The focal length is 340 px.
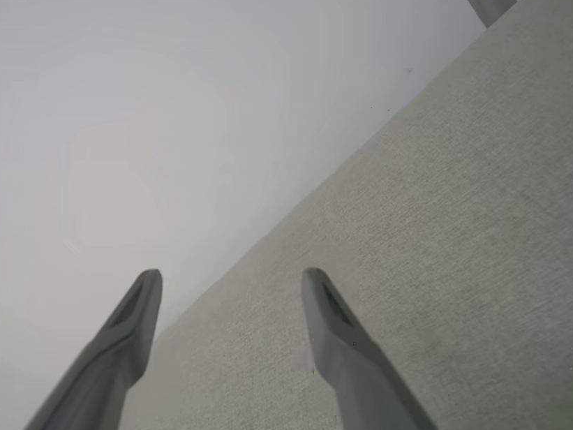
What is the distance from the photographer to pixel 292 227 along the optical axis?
39.8 cm

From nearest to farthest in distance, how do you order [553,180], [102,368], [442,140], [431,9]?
1. [102,368]
2. [553,180]
3. [442,140]
4. [431,9]

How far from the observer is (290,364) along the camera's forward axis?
276 mm

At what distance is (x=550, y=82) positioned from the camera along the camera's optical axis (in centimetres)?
25.2

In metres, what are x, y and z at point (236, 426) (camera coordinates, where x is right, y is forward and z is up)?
(-0.041, 0.284, -0.178)

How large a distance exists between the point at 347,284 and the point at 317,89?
13.62 inches

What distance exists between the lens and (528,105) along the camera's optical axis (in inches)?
9.98

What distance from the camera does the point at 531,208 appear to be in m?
0.21

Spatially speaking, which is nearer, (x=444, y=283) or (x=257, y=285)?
(x=444, y=283)

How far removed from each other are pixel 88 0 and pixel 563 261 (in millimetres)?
545

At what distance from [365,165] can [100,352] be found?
1.053 feet

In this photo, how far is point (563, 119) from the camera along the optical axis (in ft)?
0.75

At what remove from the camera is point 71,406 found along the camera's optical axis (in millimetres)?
60

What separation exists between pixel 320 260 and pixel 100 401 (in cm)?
26.5

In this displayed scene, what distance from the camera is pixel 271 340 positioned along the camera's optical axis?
309 millimetres

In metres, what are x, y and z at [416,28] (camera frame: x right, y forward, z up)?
(0.175, 0.506, 0.256)

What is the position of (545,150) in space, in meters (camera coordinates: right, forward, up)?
(0.149, 0.226, 0.038)

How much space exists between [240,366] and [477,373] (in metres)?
0.21

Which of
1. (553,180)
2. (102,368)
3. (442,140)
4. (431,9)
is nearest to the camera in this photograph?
(102,368)

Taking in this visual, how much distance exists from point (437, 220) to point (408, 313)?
6.7 centimetres

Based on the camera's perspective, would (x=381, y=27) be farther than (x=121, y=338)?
Yes

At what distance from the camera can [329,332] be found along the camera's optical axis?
88 millimetres

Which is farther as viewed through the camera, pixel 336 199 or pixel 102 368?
pixel 336 199
